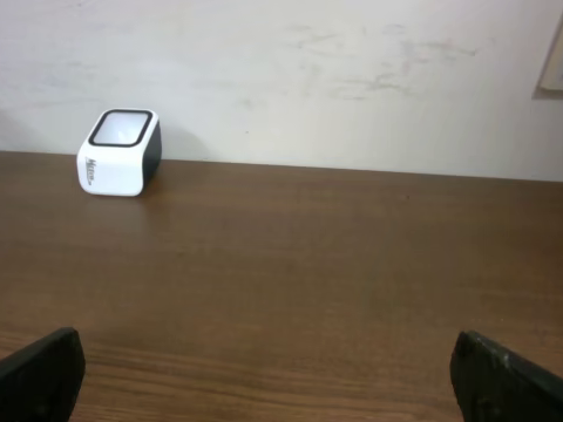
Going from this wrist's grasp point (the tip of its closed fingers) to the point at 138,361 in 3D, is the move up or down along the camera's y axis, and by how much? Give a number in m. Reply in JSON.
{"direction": "down", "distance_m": 0.081}

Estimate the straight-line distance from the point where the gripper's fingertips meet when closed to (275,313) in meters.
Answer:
0.251

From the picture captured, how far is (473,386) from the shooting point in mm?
87

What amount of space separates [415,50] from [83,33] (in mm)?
487

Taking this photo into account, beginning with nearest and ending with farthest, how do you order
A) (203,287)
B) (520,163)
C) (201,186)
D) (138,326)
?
1. (138,326)
2. (203,287)
3. (201,186)
4. (520,163)

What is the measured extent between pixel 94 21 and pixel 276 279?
46.8 cm

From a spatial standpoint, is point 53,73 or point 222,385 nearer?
point 222,385

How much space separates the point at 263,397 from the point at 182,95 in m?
0.471

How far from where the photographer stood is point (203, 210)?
19.44 inches

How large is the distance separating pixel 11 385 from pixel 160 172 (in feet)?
1.790

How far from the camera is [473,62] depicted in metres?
0.550

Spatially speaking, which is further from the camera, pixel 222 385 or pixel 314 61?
pixel 314 61

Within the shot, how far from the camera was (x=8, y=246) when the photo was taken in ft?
1.332

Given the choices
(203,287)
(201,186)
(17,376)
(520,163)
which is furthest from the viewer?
(520,163)

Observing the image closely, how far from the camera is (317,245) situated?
0.435 metres

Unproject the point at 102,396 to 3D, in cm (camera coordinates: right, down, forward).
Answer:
(-12.6, 13.1, 26.0)

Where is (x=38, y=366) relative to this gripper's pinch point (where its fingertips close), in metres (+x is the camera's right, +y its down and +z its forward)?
(-0.045, -0.003, -0.020)

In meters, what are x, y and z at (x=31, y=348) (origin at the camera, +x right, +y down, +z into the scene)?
(-0.052, 0.029, 0.076)

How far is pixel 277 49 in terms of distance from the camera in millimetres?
552

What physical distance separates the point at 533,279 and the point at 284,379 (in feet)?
0.948

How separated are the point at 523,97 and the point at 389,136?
0.641 feet

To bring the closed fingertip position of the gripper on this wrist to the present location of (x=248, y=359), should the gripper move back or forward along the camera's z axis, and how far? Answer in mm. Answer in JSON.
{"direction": "forward", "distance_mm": 200}

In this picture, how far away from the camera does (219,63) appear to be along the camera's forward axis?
56.4cm

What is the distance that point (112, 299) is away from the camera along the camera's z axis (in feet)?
1.128

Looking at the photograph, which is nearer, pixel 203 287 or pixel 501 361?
pixel 501 361

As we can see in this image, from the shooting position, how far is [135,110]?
558 mm

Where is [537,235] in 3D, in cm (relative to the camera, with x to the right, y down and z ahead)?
(31.5, 3.0, 47.9)
